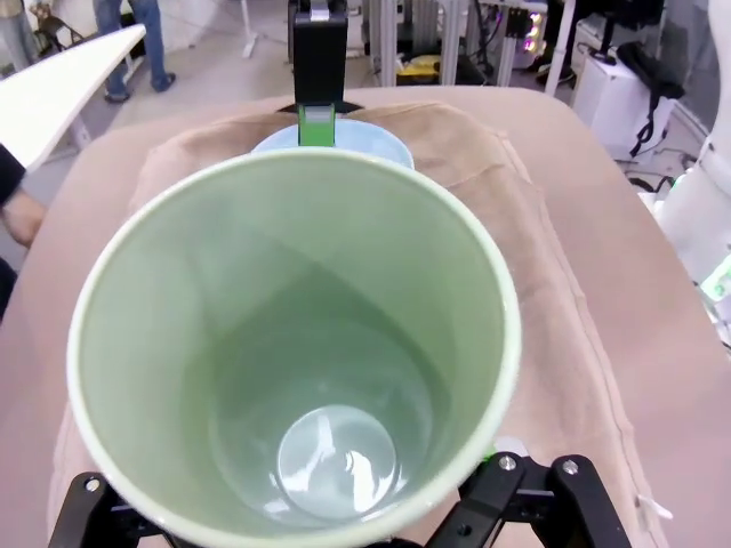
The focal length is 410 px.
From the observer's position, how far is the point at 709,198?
35.5 centimetres

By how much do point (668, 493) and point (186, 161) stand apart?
0.463 m

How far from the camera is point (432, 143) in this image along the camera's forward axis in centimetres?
35.5

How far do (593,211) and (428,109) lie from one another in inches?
6.96

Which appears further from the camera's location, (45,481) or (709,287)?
(709,287)

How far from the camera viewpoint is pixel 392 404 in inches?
6.58

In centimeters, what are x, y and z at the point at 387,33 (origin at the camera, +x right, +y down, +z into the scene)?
(12.8, -104.4, 152.0)

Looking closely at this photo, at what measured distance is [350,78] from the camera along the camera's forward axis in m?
2.217

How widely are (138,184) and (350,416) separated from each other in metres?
0.311

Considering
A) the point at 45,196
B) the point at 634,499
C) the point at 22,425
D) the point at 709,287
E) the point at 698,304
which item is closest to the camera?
the point at 634,499

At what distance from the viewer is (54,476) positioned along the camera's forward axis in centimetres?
19.6

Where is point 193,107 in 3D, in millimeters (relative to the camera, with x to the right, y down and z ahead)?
(-959, -1027, 2157)

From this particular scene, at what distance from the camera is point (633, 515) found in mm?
178

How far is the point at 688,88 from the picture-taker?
2.206 metres

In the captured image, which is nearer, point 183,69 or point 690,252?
point 690,252

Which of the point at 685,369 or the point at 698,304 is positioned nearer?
the point at 685,369

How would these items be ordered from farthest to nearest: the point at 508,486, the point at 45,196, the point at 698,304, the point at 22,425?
1. the point at 45,196
2. the point at 698,304
3. the point at 22,425
4. the point at 508,486

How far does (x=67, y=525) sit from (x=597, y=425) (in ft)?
0.778

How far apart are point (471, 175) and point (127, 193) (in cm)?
31.6

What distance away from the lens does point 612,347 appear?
24.4 cm

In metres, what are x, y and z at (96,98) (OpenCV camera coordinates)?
(-1.915, -1.354, 2.413)

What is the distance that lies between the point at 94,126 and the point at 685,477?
297.0 centimetres

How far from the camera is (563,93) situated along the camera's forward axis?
2132 millimetres
